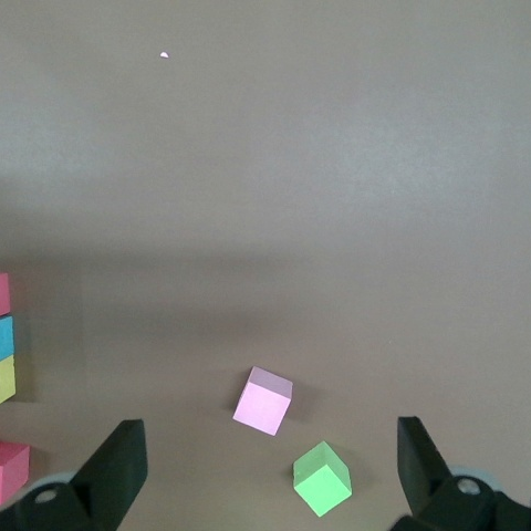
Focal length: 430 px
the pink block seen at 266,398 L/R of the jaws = left
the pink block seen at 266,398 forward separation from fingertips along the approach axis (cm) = 40
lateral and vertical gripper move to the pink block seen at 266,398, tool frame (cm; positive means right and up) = -3, -17
